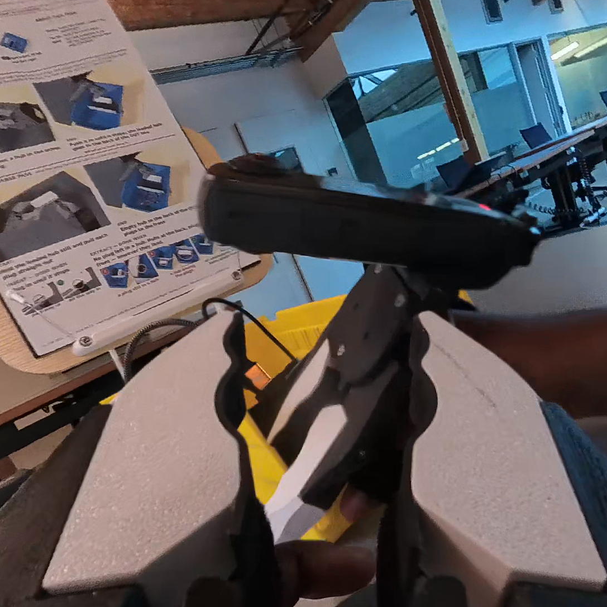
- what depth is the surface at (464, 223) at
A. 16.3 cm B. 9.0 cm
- A
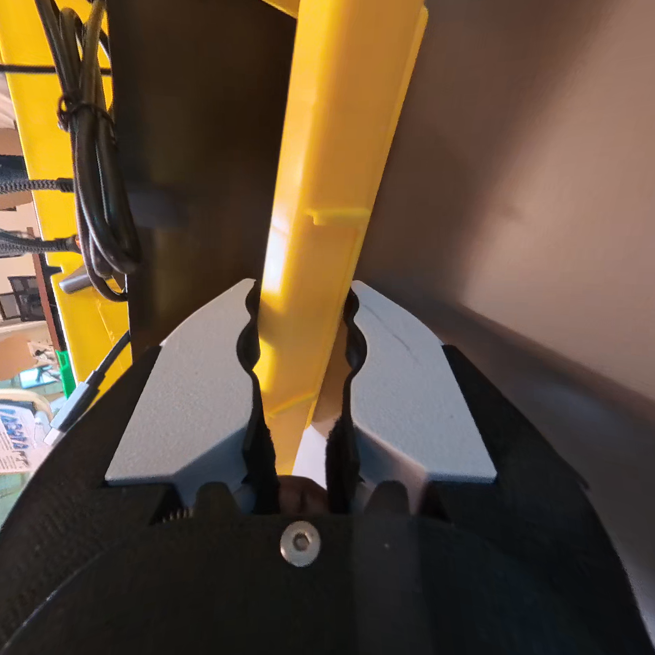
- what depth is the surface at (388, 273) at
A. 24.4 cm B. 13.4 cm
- B
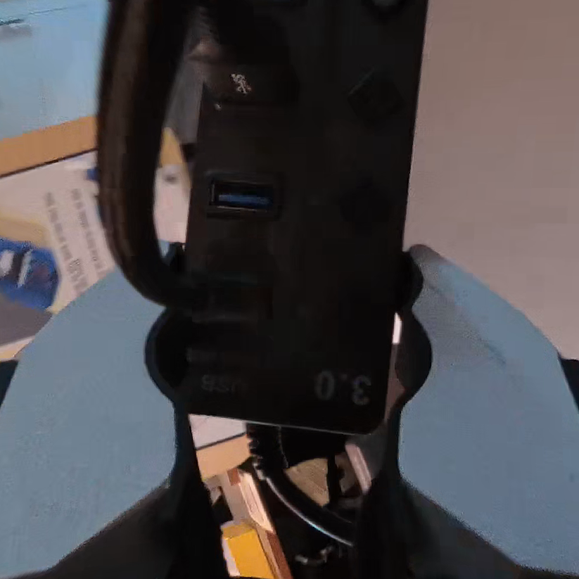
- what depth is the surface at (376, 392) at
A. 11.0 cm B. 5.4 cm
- A
